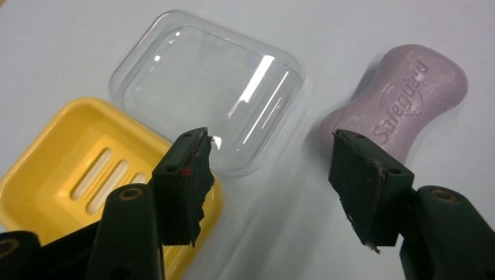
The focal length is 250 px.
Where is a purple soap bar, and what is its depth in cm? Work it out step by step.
Position in the image: (417, 88)
Edges: (368, 87), (417, 134)
Size in the image = sqrt((417 - 368)**2 + (134 - 87)**2) = 68 px
Physical size ~ 3.8 cm
Distance from the camera = focal length * physical size / size in the image = 250 * 3.8 / 68 = 14.0 cm
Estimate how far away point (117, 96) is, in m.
0.209
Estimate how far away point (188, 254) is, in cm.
13.5
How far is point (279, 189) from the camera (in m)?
0.166
